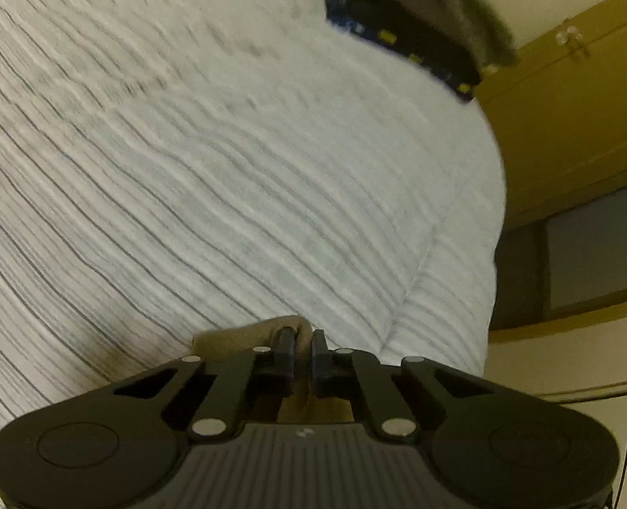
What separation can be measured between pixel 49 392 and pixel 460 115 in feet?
2.066

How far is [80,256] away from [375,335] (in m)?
0.223

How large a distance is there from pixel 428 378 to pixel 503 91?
149.6 centimetres

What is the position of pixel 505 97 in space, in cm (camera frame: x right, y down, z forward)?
(85.0, -69.6, 111.1)

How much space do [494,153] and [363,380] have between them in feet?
1.987

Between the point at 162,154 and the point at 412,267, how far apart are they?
238 mm

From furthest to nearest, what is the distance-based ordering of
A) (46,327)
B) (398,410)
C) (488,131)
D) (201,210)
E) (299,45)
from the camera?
(488,131), (299,45), (201,210), (46,327), (398,410)

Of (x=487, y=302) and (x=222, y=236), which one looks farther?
(x=487, y=302)

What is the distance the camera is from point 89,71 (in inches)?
7.01

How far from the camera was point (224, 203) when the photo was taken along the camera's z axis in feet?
0.716

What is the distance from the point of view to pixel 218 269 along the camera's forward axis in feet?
0.656

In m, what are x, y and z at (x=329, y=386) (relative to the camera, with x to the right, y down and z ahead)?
(0.005, 0.043, 0.098)

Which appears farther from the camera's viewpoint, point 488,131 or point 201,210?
point 488,131

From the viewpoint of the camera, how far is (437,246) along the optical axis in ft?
1.088

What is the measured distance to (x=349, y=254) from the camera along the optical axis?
10.10 inches

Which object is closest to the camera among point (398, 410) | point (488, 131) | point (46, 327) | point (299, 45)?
point (398, 410)

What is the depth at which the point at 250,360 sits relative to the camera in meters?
0.097

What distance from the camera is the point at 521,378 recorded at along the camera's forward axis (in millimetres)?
1177

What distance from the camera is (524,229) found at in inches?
65.87

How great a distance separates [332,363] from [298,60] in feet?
1.066

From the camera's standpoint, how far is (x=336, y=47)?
0.358 meters

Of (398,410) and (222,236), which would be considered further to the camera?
(222,236)

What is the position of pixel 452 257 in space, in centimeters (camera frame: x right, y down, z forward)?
(15.9, 0.3, 34.2)
